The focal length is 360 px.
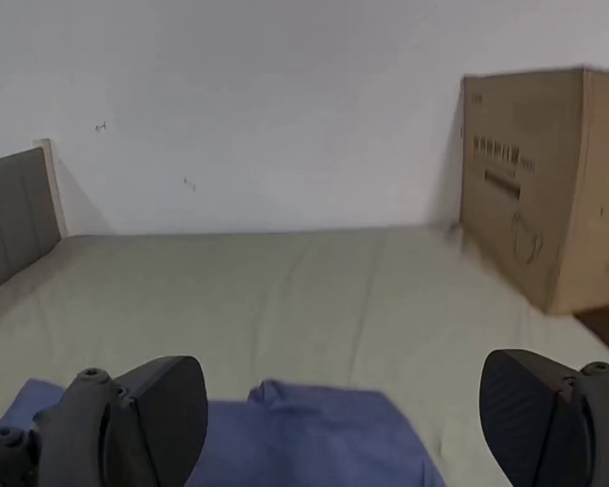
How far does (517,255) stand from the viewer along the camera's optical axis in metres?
0.740

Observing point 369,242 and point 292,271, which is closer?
point 292,271

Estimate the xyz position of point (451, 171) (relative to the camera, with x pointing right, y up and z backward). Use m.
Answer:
(0.484, 0.231, -1.094)

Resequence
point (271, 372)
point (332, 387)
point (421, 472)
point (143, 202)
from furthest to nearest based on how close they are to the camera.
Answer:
point (143, 202) > point (271, 372) > point (332, 387) > point (421, 472)

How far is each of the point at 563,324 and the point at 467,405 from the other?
12.06 inches

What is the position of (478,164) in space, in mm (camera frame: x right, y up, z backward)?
(508, 223, -943)

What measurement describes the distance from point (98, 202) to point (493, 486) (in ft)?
4.513

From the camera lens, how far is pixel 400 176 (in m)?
1.109

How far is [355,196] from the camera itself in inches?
44.91

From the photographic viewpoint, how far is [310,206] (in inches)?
45.71

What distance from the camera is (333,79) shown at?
100.1 centimetres

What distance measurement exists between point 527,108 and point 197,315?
834 millimetres

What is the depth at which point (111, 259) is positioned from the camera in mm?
1014

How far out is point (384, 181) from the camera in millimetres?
1117

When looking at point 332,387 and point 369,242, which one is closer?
point 332,387

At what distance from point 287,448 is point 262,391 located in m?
0.108

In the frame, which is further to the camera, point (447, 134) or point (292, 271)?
point (447, 134)

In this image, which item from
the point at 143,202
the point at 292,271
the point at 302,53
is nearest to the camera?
the point at 292,271

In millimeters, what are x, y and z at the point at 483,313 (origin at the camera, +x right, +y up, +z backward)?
(354, -150, -657)

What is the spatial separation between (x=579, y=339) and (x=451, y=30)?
3.096ft

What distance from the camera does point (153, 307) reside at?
2.508 feet

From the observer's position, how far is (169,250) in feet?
3.495

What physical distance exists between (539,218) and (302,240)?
66.4cm
